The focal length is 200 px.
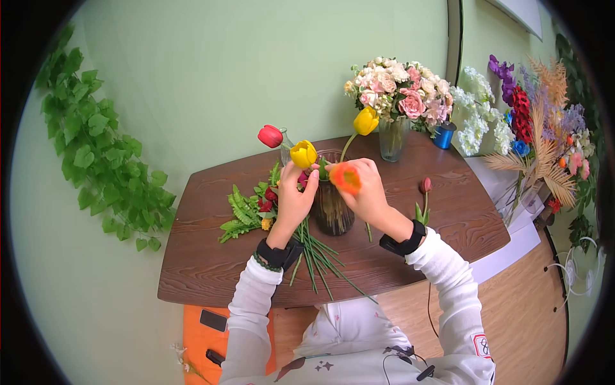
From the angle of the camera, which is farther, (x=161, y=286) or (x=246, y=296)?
(x=161, y=286)

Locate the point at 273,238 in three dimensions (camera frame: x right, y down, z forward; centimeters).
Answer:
(-6.5, 6.4, 33.5)

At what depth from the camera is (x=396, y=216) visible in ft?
1.018

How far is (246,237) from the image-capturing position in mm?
547

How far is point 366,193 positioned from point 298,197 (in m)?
0.112

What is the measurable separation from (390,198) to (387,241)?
23.6cm

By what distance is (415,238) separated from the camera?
0.292 metres

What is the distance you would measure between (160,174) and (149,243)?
0.328m

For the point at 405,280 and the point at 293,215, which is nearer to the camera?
the point at 293,215

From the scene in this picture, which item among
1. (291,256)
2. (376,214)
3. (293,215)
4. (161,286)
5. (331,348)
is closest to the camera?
(376,214)

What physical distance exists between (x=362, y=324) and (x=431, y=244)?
329 mm

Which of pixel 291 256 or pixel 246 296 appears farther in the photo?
pixel 291 256

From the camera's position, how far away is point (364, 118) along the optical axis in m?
0.293

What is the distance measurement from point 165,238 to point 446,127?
1254mm

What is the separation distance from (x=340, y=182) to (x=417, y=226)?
168mm

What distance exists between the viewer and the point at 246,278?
329 millimetres

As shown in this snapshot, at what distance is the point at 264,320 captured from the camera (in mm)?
333

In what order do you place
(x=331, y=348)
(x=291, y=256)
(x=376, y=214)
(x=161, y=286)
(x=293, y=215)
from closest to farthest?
(x=376, y=214) < (x=293, y=215) < (x=291, y=256) < (x=331, y=348) < (x=161, y=286)

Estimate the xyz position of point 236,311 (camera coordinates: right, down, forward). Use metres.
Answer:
(-0.142, 0.208, 0.312)

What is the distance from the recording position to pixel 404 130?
51.4 cm

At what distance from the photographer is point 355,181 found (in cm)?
23.8

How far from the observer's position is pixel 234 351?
0.236 metres

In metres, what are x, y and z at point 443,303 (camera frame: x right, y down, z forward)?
(0.234, 0.179, 0.254)
